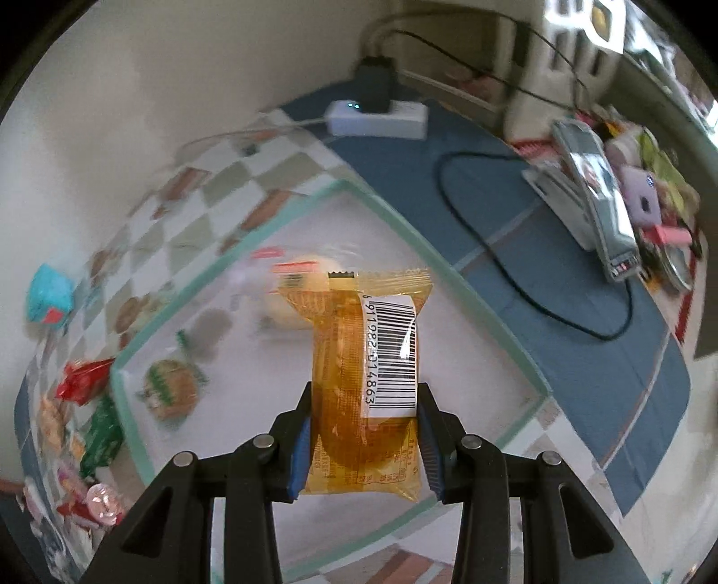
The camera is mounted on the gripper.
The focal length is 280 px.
<question>depth check: the surface at x=367, y=298 vs the surface at x=145, y=404, which is farther
Format: JSON</question>
<answer>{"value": "surface at x=145, y=404"}</answer>
<question>distance camera the surface at x=435, y=236
Give it in inches. A rough figure will do. Format: JSON</question>
<answer>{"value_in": 9}</answer>
<question>Work out how far the surface at x=203, y=210 is from the camera's viewpoint. Give it in inches. A rough figure will do. Format: JSON</question>
<answer>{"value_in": 11}</answer>
<question>Tell me the distance between the camera and the surface at x=372, y=410. Give it in inches. A rough figure will do. Format: JSON</question>
<answer>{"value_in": 4}</answer>
<question>distance camera the surface at x=360, y=198
Give it in inches. A rough figure will do. Format: JSON</question>
<answer>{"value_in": 9}</answer>
<question>how far away is the surface at x=479, y=474 from the surface at x=203, y=210
Give it in inches. A rough figure will do. Format: JSON</question>
<answer>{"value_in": 14}</answer>
<question>What's the as-the-crow-flies distance from the surface at x=145, y=404 to the surface at x=372, y=410, in inches? A rough figure will do. Format: JSON</question>
<answer>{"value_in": 9}</answer>
<question>Can you measure the surface at x=367, y=298 to the surface at x=435, y=236, in inches? A rough figure will do. Format: JSON</question>
<answer>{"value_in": 5}</answer>
